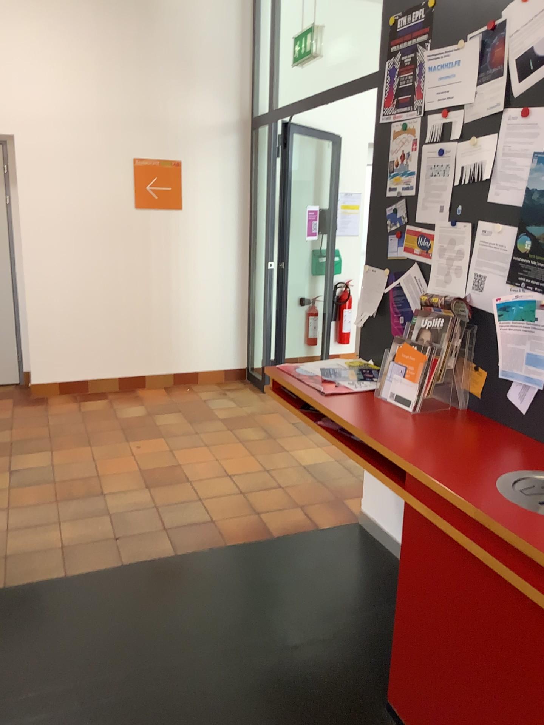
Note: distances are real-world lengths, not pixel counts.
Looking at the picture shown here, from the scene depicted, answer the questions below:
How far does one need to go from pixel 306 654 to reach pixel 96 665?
0.75 m

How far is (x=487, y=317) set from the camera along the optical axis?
81.9 inches

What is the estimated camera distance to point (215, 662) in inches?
84.7

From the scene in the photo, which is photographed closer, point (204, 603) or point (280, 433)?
point (204, 603)

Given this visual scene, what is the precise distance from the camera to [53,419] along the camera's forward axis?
14.9 ft

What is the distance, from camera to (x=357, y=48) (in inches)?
138

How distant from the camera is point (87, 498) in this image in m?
3.32

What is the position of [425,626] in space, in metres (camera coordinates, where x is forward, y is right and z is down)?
(1.75, 0.45, 0.79)

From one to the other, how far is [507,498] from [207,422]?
3.25 metres

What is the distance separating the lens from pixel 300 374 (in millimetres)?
2664

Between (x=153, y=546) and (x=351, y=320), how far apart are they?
147cm

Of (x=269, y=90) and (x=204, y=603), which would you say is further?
(x=269, y=90)

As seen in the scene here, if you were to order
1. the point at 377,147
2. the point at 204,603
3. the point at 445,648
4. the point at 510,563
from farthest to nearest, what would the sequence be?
the point at 377,147, the point at 204,603, the point at 445,648, the point at 510,563

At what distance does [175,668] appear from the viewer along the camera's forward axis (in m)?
2.12

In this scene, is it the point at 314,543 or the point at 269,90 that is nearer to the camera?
the point at 314,543

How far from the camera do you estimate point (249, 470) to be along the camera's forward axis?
3.77 meters

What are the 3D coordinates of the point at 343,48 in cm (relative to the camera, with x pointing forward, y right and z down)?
(364, 43, -185)

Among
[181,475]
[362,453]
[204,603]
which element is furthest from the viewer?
[181,475]

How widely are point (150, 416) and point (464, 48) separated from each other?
3.37 metres

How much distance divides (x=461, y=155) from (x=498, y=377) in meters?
0.81

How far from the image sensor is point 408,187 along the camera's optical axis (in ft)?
8.25

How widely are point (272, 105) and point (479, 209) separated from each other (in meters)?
3.16

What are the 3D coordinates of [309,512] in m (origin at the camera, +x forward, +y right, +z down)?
(3.26, 0.21, 0.86)
